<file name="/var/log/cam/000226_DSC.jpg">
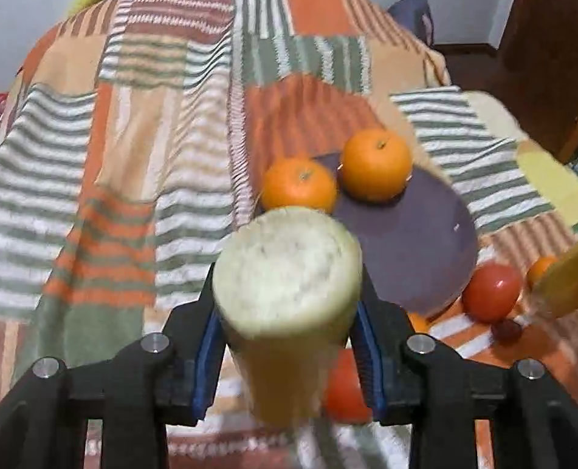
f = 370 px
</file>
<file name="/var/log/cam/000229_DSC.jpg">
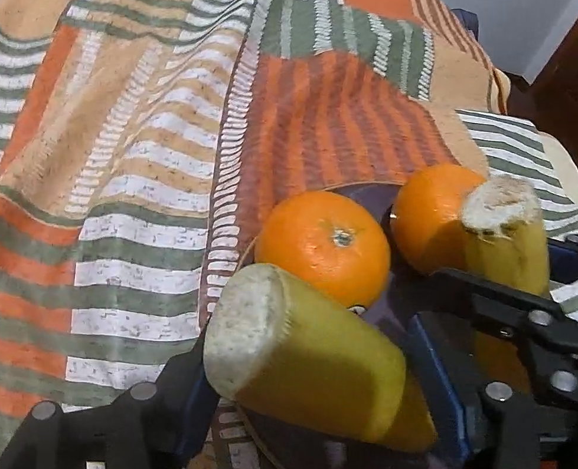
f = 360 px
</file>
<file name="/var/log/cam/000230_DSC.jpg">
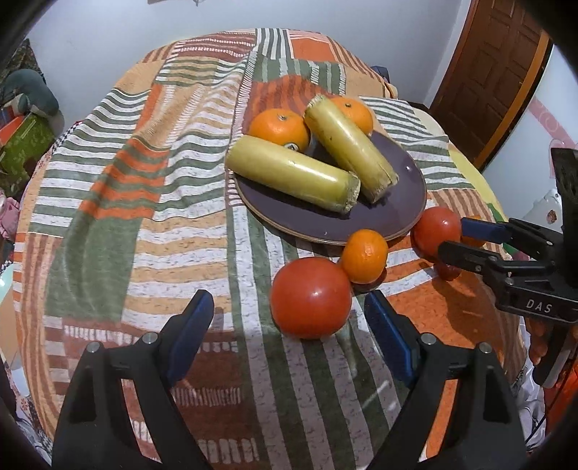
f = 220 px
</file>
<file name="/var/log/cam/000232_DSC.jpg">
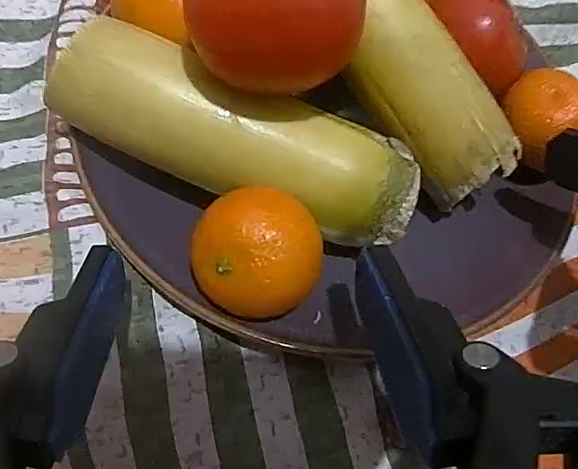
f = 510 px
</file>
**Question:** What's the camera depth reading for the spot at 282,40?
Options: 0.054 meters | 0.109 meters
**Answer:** 0.109 meters

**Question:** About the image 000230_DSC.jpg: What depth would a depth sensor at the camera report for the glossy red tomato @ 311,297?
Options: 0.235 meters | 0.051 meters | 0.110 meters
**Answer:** 0.110 meters

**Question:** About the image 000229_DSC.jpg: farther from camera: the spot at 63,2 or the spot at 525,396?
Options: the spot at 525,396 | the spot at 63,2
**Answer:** the spot at 63,2

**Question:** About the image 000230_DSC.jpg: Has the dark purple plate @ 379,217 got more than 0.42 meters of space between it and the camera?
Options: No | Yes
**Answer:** No

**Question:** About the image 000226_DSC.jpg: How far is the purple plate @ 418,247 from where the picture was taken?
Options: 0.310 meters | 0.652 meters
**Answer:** 0.310 meters

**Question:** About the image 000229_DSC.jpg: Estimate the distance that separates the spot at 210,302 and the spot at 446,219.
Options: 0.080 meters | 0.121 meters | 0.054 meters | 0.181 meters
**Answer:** 0.121 meters

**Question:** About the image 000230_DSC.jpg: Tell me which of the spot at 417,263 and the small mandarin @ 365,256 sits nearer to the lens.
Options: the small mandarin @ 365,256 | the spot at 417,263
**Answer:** the small mandarin @ 365,256

